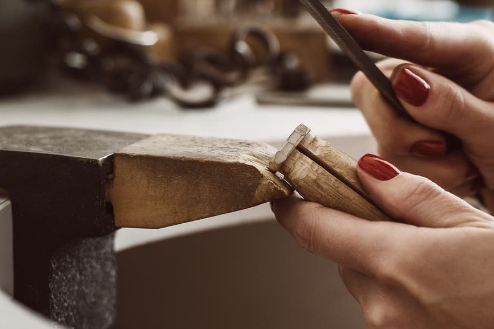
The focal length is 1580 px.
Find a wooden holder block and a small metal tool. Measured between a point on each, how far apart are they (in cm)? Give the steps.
Wooden holder block: pixel (188, 179), depth ≈ 59.4 cm
Small metal tool: pixel (324, 18), depth ≈ 60.7 cm
Difference across the image ≈ 8.1 cm
Depth difference = 60.7 − 59.4 = 1.3 cm
Straight-line distance = √(difference across the image² + depth difference²) = √(8.1² + 1.3²) = 8.2 cm
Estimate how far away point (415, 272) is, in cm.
55.3
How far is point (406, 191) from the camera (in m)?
0.583
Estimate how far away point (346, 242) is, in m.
0.575
